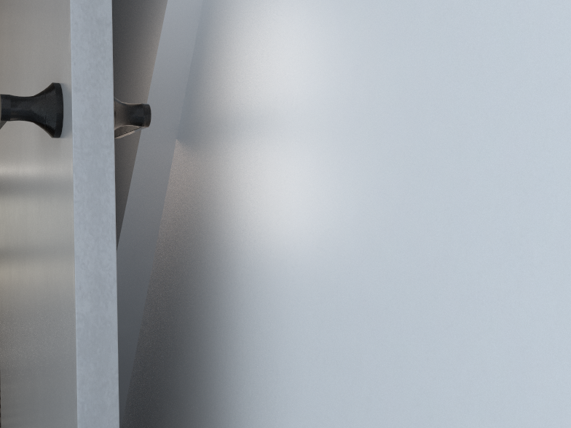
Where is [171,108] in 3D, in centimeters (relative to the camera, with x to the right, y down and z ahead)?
(-16, -15, 91)

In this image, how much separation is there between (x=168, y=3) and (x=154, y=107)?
0.15 meters

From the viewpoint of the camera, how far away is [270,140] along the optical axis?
0.67 m

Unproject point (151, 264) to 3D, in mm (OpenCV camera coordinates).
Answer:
(-216, 82, 1073)

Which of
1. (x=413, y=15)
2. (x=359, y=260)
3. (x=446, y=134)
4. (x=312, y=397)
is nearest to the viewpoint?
(x=446, y=134)

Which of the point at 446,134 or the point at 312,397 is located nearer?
the point at 446,134

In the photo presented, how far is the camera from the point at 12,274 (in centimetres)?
123

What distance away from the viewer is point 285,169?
0.64m

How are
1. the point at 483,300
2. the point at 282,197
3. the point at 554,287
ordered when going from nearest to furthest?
the point at 554,287 < the point at 483,300 < the point at 282,197

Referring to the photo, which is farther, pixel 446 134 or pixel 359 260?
pixel 359 260

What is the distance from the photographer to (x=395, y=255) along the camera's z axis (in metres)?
0.48

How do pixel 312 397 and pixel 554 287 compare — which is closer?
pixel 554 287

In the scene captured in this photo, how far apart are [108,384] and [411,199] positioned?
394mm

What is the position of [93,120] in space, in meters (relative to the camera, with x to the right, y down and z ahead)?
(-0.19, -0.09, 0.67)

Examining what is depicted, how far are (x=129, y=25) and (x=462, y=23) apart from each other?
2.14ft

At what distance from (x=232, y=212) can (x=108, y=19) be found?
25 cm

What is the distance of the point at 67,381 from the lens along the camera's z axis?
714 millimetres

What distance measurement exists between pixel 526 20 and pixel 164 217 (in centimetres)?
74

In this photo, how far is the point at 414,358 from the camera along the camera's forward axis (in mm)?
460

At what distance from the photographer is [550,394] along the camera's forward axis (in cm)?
35

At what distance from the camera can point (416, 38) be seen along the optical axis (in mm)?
446

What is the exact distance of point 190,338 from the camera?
91 centimetres

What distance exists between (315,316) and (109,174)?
261 mm
